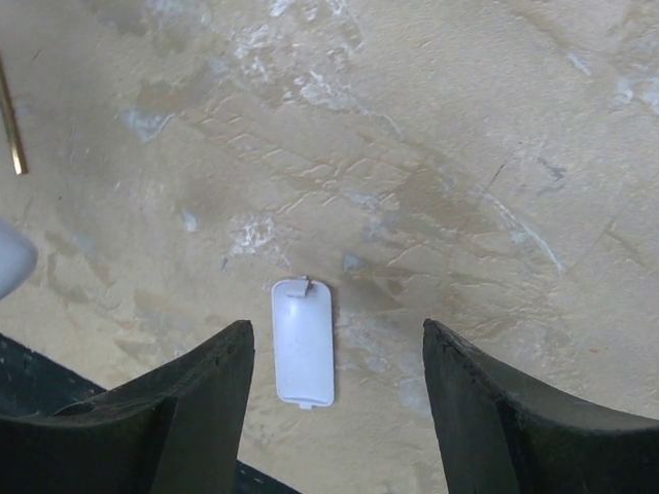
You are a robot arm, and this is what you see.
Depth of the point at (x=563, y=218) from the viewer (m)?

Around 0.167 meters.

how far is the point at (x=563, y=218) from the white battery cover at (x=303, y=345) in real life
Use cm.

Around 12.1 centimeters.

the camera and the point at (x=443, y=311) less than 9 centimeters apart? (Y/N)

N.

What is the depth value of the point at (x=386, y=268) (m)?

Around 0.188 meters.

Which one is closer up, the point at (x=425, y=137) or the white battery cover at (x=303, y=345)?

The point at (x=425, y=137).

